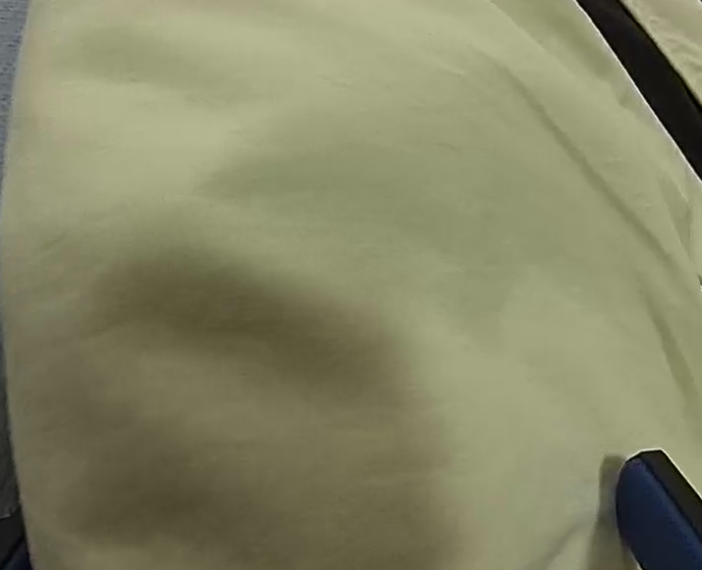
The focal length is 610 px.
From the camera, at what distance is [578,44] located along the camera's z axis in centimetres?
14.0

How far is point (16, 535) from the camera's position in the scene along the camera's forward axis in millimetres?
71

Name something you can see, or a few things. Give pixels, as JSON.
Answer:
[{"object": "jacket", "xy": [363, 211]}]

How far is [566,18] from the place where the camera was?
138mm

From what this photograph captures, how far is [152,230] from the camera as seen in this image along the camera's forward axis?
0.208 feet

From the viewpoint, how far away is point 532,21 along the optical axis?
0.433 feet

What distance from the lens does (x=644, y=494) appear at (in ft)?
0.303
